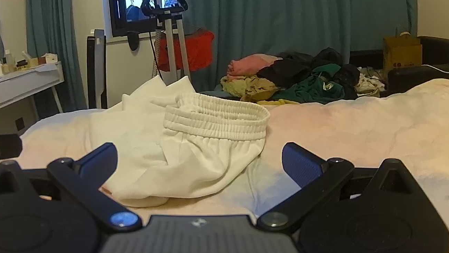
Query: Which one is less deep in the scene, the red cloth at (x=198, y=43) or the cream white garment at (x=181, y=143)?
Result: the cream white garment
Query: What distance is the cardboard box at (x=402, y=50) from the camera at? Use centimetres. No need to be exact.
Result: 116 cm
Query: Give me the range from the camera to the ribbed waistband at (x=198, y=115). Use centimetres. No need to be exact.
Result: 46 cm
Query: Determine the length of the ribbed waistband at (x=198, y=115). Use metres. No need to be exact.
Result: 0.19 m
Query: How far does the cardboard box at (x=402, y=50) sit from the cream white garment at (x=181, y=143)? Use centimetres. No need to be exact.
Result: 144 cm
